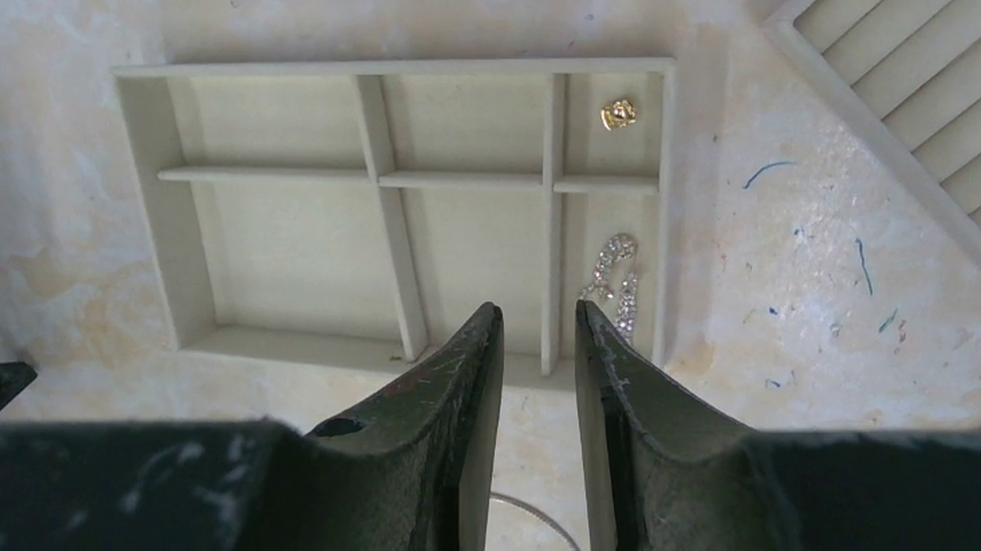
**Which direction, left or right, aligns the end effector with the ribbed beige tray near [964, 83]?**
right

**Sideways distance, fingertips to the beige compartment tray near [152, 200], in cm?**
left by 17.4 centimeters

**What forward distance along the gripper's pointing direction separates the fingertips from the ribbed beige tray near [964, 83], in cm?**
7.7 centimeters

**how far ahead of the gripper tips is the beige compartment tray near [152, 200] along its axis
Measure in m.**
0.095 meters

